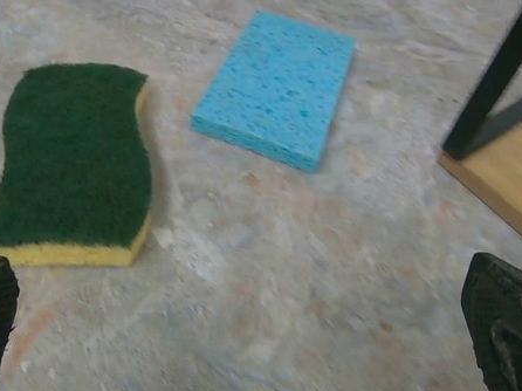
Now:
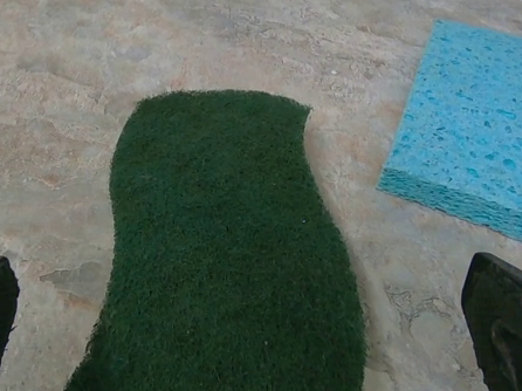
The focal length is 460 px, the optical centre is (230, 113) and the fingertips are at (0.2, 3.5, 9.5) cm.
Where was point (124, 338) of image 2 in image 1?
[7, 208]
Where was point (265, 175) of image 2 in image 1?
[104, 118]
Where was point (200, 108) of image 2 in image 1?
[68, 75]
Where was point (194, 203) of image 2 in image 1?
[56, 135]
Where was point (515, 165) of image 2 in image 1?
[272, 112]
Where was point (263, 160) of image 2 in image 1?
[105, 110]
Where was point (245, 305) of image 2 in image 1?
[79, 189]
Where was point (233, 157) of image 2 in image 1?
[85, 108]
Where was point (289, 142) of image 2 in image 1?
[124, 98]
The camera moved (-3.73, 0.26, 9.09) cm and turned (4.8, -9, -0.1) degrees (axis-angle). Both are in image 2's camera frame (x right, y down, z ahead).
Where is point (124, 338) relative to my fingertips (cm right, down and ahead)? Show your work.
Match in image 1: (7, 208)
Lens distortion: small
Corrected for the turn = (7, 208) rotated by (-4.8, 9, 0.1) degrees = (87, 242)
Disparity in y = 242 - 338 = -96 px
Pixels from centre = 242 - 113 = 129 px
Depth = (focal length * move down - pixels from centre * move ahead) / disparity = (460 * 0.26 - 129 * 9.09) / (-96) = (119.6 - 1172.61) / (-96) = -1053.01 / (-96) = 11.0 cm
Right of the camera = (x - centre x) * depth / focal length = (124 - 230) * 11.0 / 460 = -2.5 cm
Down from the camera = (y - centre y) * depth / focal length = (338 - 113) * 11.0 / 460 = 5.4 cm
From the fingertips = (right, down, depth) - fingertips = (-2.5, 5.4, 11.0) - (0.2, 3.5, 9.5) = (-2.7, 1.9, 1.5) cm
Between the fingers? no
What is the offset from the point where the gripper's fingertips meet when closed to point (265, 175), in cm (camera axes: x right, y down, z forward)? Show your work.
Match in image 1: (104, 118)
Lens distortion: small
Corrected for the turn = (104, 118) rotated by (-4.8, 9, 0.1) degrees = (179, 156)
Disparity in x = 179 - 265 = -86 px
Pixels from centre = 179 - 230 = -51 px
Depth = (focal length * move right - pixels from centre * move ahead) / disparity = (460 * (-3.73) - (-51) * 9.09) / (-86) = (-1715.8 - (-463.59)) / (-86) = -1252.21 / (-86) = 14.6 cm
Right of the camera = (x - centre x) * depth / focal length = (265 - 230) * 14.6 / 460 = 1.1 cm
Down from the camera = (y - centre y) * depth / focal length = (175 - 113) * 14.6 / 460 = 2.0 cm
From the fingertips = (right, down, depth) - fingertips = (1.1, 2.0, 14.6) - (0.2, 3.5, 9.5) = (0.9, -1.5, 5.1) cm
Between the fingers? no
